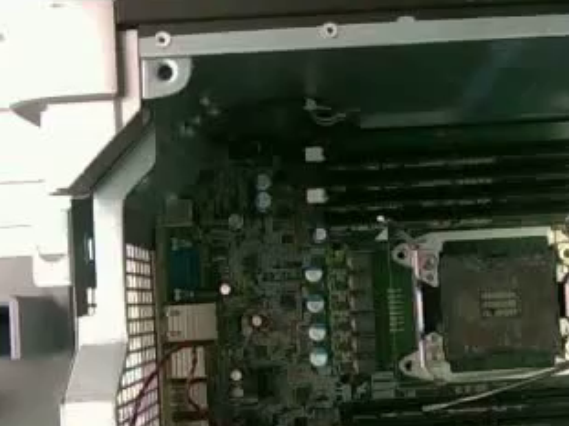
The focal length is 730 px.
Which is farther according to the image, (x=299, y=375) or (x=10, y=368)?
(x=10, y=368)

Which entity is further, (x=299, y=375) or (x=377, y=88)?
(x=299, y=375)

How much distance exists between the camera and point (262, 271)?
0.363 metres

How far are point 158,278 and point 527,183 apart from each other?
0.612 feet

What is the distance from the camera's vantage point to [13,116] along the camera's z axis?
15.82 inches

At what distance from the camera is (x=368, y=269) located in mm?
356

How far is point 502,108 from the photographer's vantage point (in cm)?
34.3

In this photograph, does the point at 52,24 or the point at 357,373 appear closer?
the point at 52,24

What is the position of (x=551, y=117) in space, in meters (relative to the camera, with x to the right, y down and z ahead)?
(0.135, -0.048, 0.364)

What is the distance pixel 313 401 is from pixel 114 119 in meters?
0.189

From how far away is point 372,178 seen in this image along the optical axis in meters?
0.364

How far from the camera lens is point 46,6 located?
22.6 cm

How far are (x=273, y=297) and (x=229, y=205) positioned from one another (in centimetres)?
5.1

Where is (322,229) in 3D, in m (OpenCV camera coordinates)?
(0.019, 0.009, 0.356)

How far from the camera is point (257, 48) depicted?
22.2 centimetres

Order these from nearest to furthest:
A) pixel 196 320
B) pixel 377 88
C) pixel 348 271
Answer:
pixel 377 88
pixel 196 320
pixel 348 271

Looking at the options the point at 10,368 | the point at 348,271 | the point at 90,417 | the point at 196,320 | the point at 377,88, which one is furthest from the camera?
the point at 10,368

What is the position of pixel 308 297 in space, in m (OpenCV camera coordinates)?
(0.012, 0.042, 0.356)

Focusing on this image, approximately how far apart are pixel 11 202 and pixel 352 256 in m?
0.183

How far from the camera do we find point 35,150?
1.308 ft

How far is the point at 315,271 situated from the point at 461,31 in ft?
0.533

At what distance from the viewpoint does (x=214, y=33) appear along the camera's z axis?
22.3 centimetres

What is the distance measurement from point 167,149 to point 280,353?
146 millimetres
